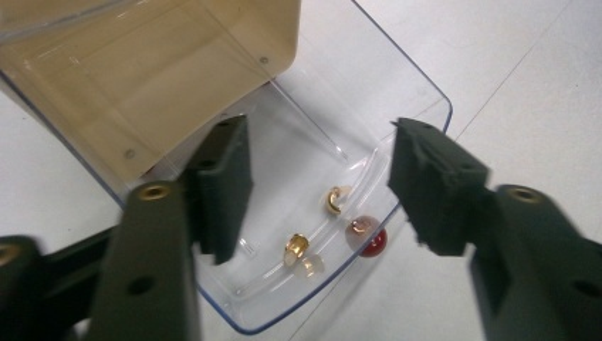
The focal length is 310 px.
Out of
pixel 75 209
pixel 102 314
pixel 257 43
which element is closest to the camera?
pixel 102 314

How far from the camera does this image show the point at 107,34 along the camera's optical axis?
6.99 inches

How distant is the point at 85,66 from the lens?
0.550ft

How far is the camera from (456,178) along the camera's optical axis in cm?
7.6

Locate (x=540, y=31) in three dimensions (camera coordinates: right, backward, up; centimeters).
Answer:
(19.3, -24.7, 11.2)

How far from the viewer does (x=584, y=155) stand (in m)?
0.198

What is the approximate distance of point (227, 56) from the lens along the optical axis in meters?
0.188

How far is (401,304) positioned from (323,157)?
0.291 ft

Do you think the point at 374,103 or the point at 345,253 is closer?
the point at 345,253

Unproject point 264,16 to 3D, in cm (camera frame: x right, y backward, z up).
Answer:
(-2.2, -18.2, 9.1)

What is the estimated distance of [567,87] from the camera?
0.730 ft

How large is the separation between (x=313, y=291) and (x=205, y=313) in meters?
0.051

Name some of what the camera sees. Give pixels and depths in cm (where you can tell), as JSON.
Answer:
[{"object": "clear plastic drawer", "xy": [369, 107]}, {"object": "small red knob", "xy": [375, 243], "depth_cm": 13.1}]

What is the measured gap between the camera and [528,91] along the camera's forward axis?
218 millimetres

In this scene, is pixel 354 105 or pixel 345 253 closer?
pixel 345 253

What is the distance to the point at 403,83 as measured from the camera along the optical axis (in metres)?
0.213

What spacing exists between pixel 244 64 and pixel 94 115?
86 millimetres

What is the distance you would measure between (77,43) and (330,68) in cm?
15.1
